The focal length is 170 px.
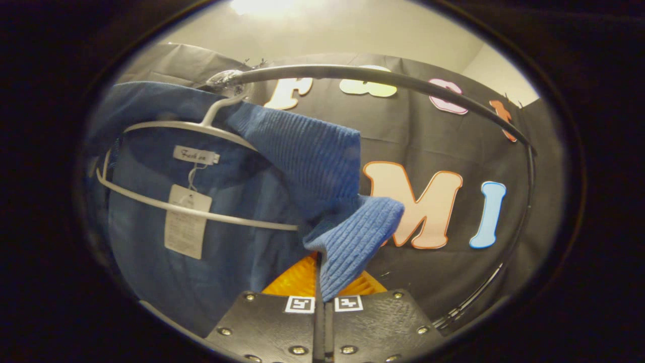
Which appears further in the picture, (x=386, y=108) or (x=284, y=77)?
(x=386, y=108)

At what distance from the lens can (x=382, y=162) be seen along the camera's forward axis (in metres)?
0.467

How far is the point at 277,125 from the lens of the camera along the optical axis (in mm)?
124

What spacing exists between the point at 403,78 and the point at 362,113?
46.2cm

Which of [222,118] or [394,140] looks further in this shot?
[394,140]

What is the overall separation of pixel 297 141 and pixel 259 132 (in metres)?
0.040

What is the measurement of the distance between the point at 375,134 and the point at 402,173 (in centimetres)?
17.2

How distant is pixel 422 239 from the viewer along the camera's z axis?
420 mm

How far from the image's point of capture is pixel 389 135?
18.97 inches

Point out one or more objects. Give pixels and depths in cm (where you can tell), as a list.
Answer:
- white plastic hanger (201, 128)
- rail (403, 80): 10.3 cm
- sweater (302, 166)

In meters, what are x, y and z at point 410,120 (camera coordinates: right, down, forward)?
(0.312, -0.262, 0.471)

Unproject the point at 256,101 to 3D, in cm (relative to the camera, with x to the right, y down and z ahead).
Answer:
(-34.1, -48.1, 65.8)

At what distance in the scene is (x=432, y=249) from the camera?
41.0 centimetres

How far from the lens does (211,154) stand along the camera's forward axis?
0.464 feet

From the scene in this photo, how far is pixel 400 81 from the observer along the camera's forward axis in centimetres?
10.4

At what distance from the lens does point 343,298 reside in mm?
65

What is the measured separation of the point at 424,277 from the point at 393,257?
0.562ft

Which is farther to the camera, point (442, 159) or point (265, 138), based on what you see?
point (442, 159)
